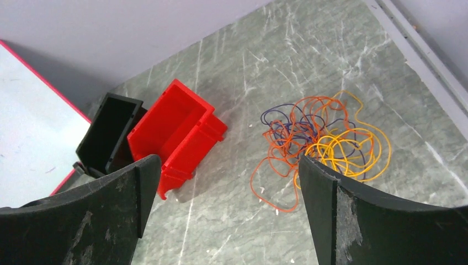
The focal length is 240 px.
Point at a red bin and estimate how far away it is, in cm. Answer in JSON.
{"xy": [177, 132], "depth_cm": 49.7}
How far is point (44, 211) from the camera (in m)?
0.06
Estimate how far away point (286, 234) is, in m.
0.34
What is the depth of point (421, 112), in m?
0.33
